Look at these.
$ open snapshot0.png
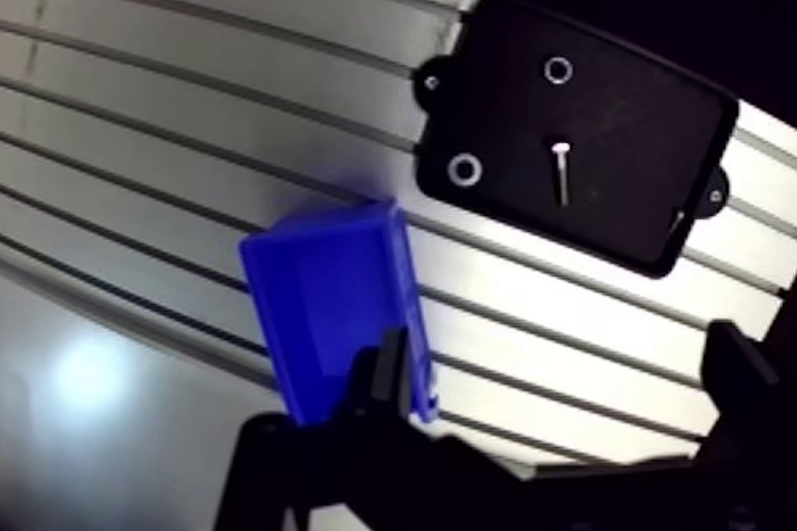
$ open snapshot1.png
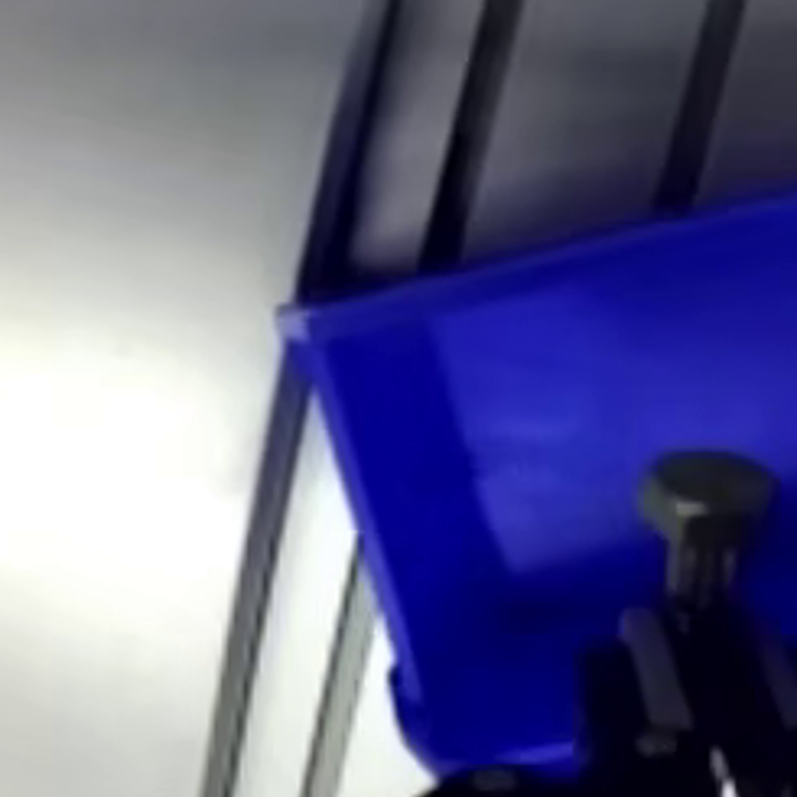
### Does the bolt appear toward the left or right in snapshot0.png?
right

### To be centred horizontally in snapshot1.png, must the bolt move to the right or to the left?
left

